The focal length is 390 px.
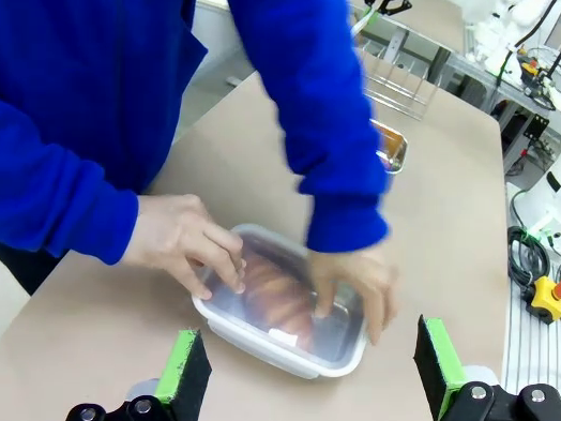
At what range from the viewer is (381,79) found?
920 mm

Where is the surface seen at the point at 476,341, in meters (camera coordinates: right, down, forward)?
(0.282, 0.188, 0.490)

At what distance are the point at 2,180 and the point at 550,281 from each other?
0.96 m

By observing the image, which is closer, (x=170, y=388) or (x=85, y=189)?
(x=170, y=388)

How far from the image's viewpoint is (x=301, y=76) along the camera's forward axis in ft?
1.16

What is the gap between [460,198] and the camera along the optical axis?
2.257 ft

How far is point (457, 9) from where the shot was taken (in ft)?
7.26

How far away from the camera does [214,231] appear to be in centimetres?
37.9

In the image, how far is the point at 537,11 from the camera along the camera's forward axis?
1.33 meters

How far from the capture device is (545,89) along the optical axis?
1662 millimetres

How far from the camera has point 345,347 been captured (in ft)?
1.33

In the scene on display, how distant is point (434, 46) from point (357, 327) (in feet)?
10.06

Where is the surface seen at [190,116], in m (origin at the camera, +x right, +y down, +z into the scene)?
(-0.510, -0.527, 2.103)

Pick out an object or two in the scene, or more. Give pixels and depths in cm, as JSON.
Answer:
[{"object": "pan", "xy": [281, 319], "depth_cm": 42.0}]

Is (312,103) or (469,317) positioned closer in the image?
(312,103)

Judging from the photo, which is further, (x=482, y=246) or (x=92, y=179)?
(x=482, y=246)

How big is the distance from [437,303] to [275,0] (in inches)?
17.60

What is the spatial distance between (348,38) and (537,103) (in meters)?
1.69
